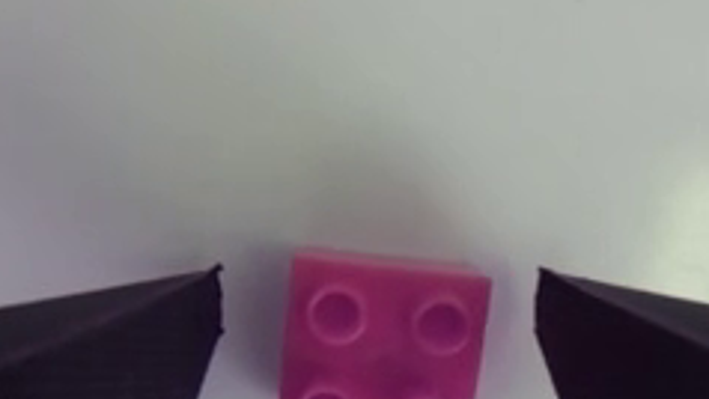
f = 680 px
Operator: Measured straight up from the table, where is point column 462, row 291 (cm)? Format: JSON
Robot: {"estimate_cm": 2.0}
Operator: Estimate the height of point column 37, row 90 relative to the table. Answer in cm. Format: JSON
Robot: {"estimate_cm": 0.0}
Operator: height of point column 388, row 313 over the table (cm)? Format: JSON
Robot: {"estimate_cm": 2.1}
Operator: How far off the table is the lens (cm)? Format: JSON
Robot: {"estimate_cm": 12.4}
